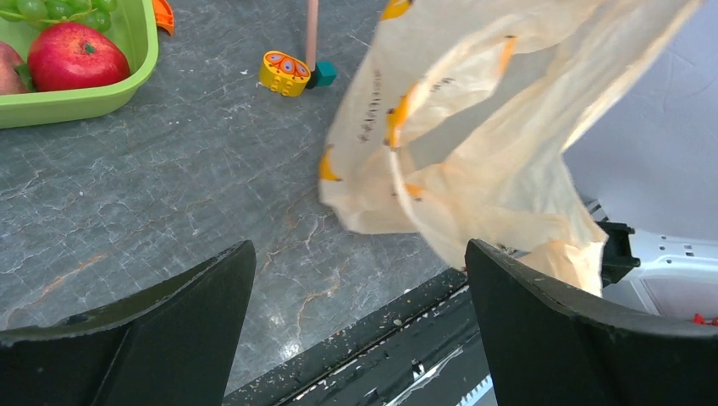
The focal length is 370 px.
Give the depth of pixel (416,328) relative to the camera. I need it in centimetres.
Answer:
46.3 cm
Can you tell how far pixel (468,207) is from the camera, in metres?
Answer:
0.293 m
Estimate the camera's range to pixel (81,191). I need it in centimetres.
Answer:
34.5 cm
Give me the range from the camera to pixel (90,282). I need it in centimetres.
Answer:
32.3 cm
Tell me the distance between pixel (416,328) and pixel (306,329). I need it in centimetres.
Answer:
14.6 cm
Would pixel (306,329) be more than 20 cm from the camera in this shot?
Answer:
yes
